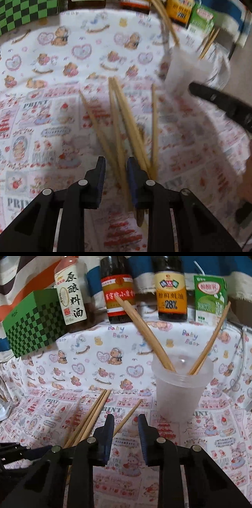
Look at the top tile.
the point at 182,45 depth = 21cm
the point at 112,116 compared to the point at 203,108, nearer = the point at 112,116
the point at 97,72 ↔ the printed cloth at 18,81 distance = 17cm
the point at 175,192 depth (from camera) = 7cm
